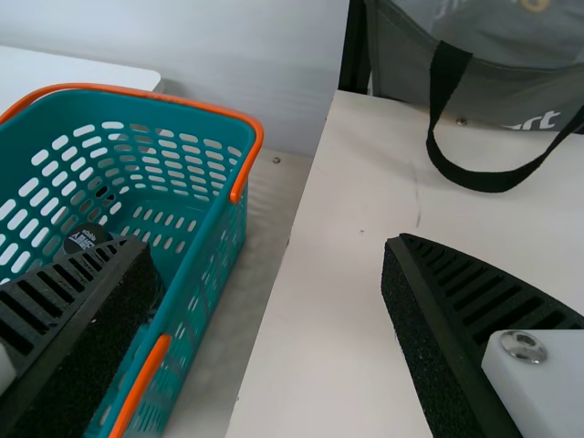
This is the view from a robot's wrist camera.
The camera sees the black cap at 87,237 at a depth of 0.33 meters.
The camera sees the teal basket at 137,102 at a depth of 0.42 meters.
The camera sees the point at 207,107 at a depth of 0.41 meters.
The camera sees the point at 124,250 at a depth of 0.11 meters.
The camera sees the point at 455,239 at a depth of 0.36 meters.
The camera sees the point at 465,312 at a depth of 0.08 meters.
